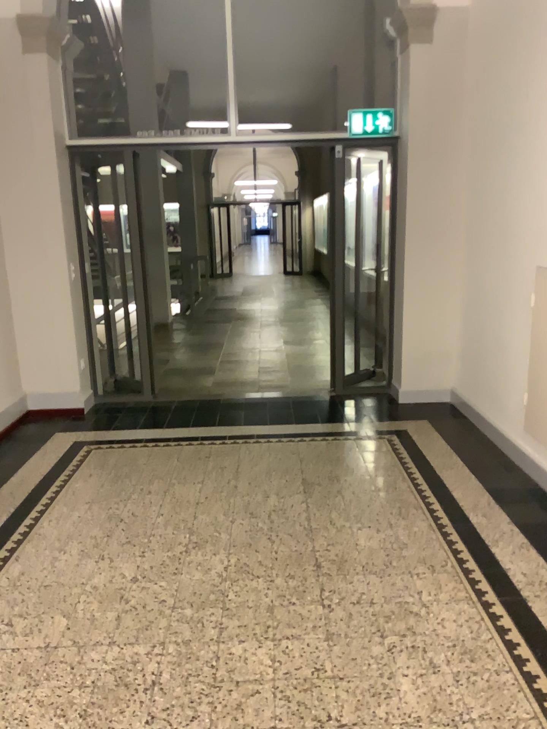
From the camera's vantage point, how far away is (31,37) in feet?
14.5

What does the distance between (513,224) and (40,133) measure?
138 inches

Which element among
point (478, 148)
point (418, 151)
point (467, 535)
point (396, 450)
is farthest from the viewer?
point (418, 151)

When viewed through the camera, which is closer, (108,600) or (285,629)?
(285,629)

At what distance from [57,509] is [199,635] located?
54.9 inches

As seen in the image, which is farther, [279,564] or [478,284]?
[478,284]

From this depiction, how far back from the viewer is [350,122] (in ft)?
16.1

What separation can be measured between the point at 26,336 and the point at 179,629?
130 inches

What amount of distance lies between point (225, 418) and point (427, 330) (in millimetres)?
1811

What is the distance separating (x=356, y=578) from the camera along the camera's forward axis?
8.46ft

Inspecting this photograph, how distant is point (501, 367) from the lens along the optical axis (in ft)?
12.7

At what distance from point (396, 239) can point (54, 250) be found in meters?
2.73

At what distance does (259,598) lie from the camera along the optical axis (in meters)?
2.45

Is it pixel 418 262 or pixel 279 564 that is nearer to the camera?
pixel 279 564

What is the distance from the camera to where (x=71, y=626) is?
231cm

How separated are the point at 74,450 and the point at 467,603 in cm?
280

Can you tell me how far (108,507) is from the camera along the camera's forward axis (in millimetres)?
3297

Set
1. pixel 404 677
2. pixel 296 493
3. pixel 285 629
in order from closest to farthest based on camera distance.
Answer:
pixel 404 677 → pixel 285 629 → pixel 296 493

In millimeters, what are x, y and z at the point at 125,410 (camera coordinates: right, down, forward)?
(-1184, 432, 4832)

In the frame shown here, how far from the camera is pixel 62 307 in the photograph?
4852 mm

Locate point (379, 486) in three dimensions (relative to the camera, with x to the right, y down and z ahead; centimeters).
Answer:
(62, 76, 348)

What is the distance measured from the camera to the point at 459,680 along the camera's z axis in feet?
6.52

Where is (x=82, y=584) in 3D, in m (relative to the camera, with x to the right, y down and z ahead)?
(-0.82, 0.98, 2.58)
